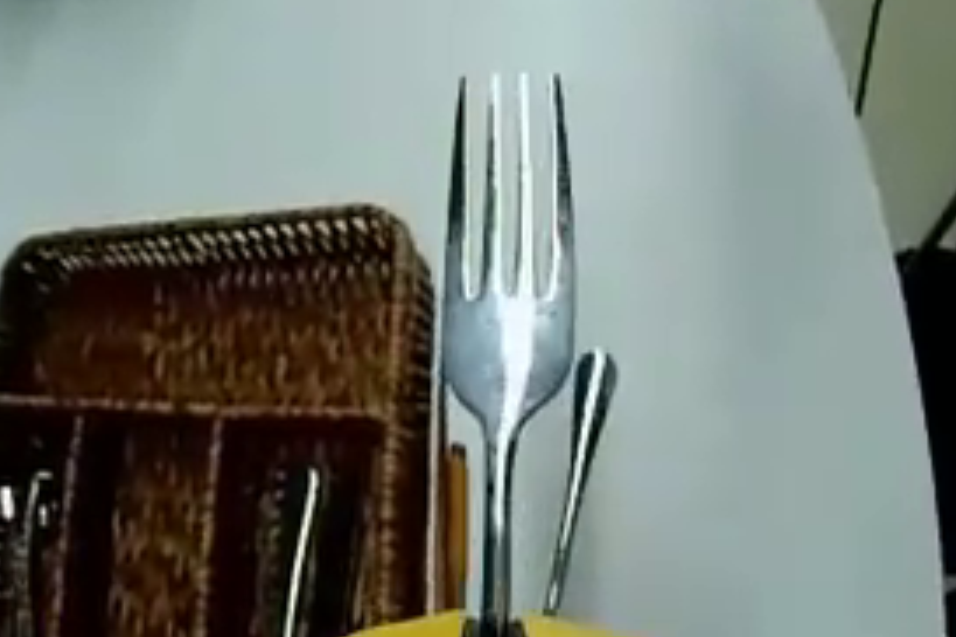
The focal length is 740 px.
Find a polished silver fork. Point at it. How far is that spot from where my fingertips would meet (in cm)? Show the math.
Where the fingertips would meet: at (485, 540), depth ~ 12.4 cm
Polished silver fork: at (509, 302), depth ~ 13.5 cm
Ahead = object depth - fingertip depth = 13.5 - 12.4 = 1.1 cm
Right of the fingertips ~ 0.4 cm
Down from the fingertips ~ -4.2 cm
Distance = sqrt(ahead**2 + right**2 + down**2) = sqrt(1.1**2 + 0.4**2 + (-4.2)**2) = 4.4 cm
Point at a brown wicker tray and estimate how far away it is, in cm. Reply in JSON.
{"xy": [173, 365], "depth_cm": 36.8}
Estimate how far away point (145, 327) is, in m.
0.38
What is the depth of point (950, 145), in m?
1.18
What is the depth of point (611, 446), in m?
0.33
